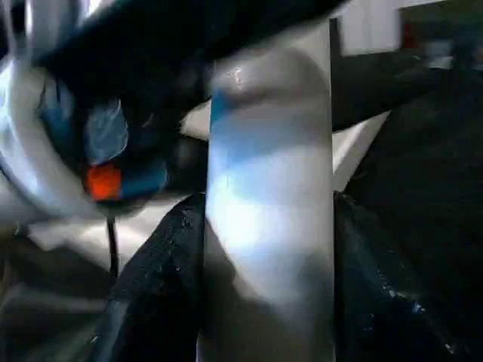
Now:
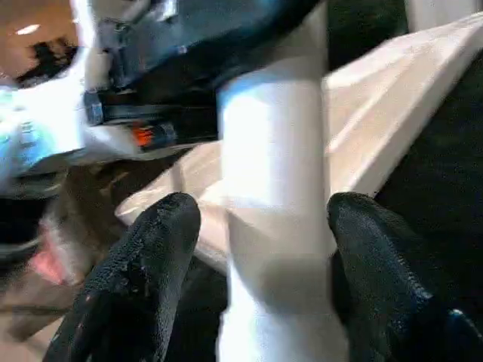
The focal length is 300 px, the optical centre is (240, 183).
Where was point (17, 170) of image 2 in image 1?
out of view
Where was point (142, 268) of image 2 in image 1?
on the gripper
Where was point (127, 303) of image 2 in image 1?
on the gripper
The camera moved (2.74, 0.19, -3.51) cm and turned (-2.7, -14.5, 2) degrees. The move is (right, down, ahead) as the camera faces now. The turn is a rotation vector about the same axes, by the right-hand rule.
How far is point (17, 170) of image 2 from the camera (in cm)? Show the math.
Same point in image 1: out of view, so can't triangulate
Estimated depth ≈ 20.0 cm
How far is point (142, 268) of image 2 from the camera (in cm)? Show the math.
Same point in image 1: it moves with the camera, so can't triangulate
Estimated depth ≈ 6.6 cm
